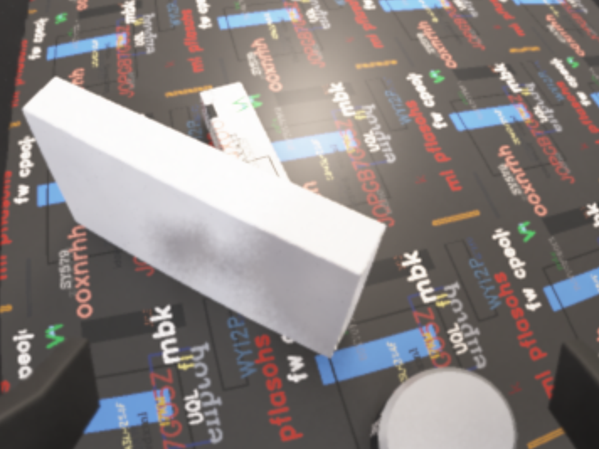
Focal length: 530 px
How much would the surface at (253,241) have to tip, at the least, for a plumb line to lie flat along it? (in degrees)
0 deg
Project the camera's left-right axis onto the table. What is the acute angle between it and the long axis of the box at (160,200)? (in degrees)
27 deg
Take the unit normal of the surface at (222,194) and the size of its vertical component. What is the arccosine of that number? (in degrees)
0 deg
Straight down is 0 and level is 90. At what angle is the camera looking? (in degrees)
32 deg
